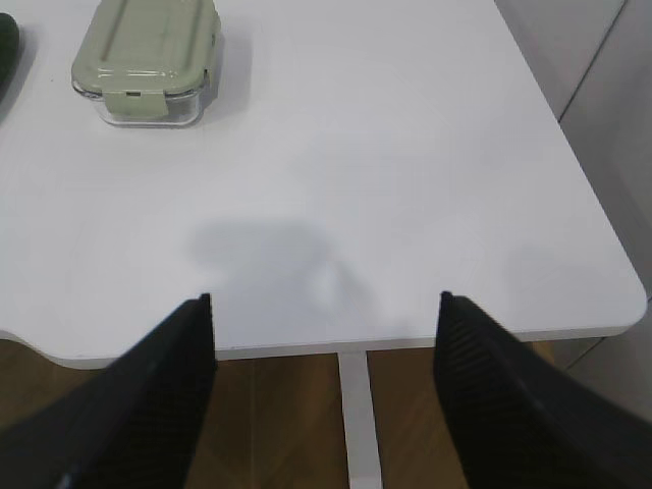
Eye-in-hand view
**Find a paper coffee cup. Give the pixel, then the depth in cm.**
The camera can't see the paper coffee cup from here.

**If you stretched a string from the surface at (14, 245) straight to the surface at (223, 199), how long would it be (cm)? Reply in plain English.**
They're about 14.3 cm apart.

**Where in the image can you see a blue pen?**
I can't tell, because I don't see any blue pen.

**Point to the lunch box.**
(149, 62)

